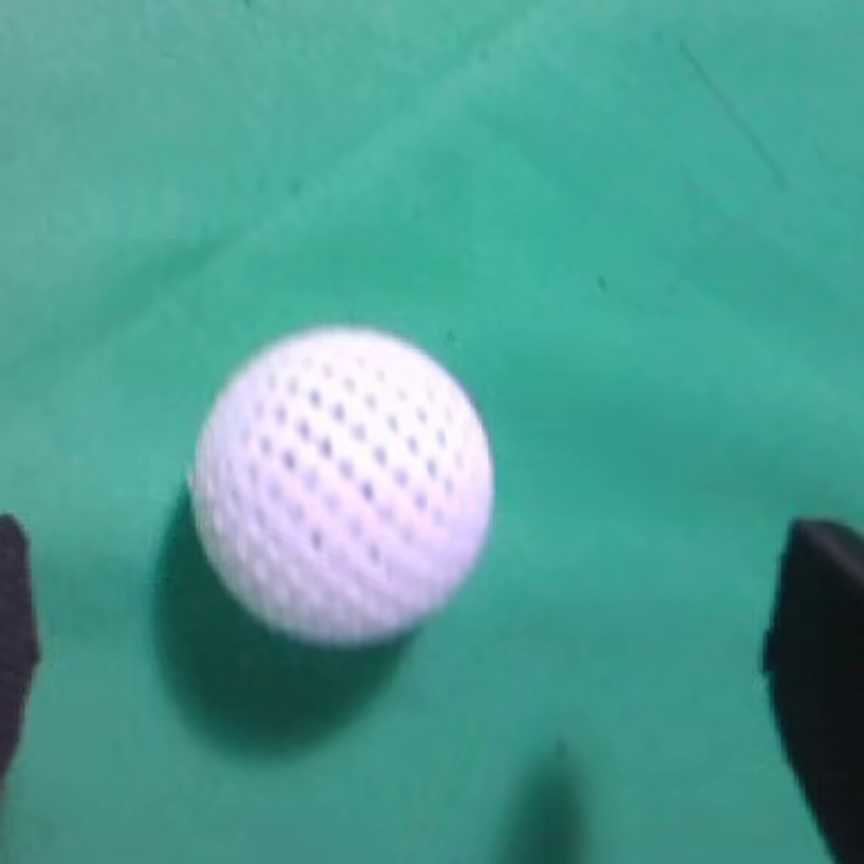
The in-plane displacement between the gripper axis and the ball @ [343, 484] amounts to 8 mm to the left and 7 mm up.
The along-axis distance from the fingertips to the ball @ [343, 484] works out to 12 mm.
